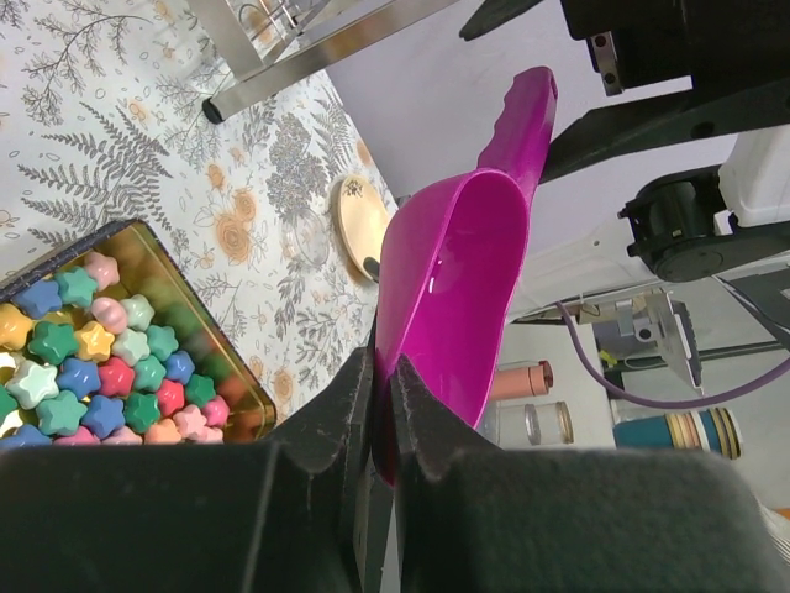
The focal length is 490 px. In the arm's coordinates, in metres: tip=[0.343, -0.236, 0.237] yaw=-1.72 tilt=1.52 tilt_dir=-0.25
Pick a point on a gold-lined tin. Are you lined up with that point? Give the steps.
Gold-lined tin: at (149, 272)
Spot straight below the gripper: left of the picture
Gap right in the picture: about 0.026 m
Gap up in the picture: about 0.112 m
Picture right, in the arm's axes = (cos(yaw), sin(yaw)) = (cos(-1.72), sin(-1.72)) = (-0.149, -0.989)
Picture up, in the arm's axes = (-sin(yaw), cos(yaw)) = (0.989, -0.149)
Move = gap right * picture right + gap up * picture up = 0.026 * (-0.149, -0.989) + 0.112 * (0.989, -0.149) = (0.107, -0.042) m
New position = tip + move = (0.343, -0.236) + (0.107, -0.042) = (0.450, -0.278) m
Distance to move = sqrt(0.107^2 + (-0.042)^2) = 0.115 m
Lined up (within 0.02 m)? 0.115 >= 0.02, so no
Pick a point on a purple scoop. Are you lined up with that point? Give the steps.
Purple scoop: at (453, 247)
Spot straight below the gripper: left of the picture
Gap right in the picture: about 0.031 m
Gap up in the picture: about 0.061 m
Picture right, in the arm's axes = (cos(yaw), sin(yaw)) = (cos(-1.72), sin(-1.72)) = (-0.149, -0.989)
Picture up, in the arm's axes = (-sin(yaw), cos(yaw)) = (0.989, -0.149)
Move = gap right * picture right + gap up * picture up = 0.031 * (-0.149, -0.989) + 0.061 * (0.989, -0.149) = (0.056, -0.040) m
New position = tip + move = (0.343, -0.236) + (0.056, -0.040) = (0.399, -0.276) m
Distance to move = sqrt(0.056^2 + (-0.040)^2) = 0.069 m
Lined up (within 0.02 m)? 0.069 >= 0.02, so no
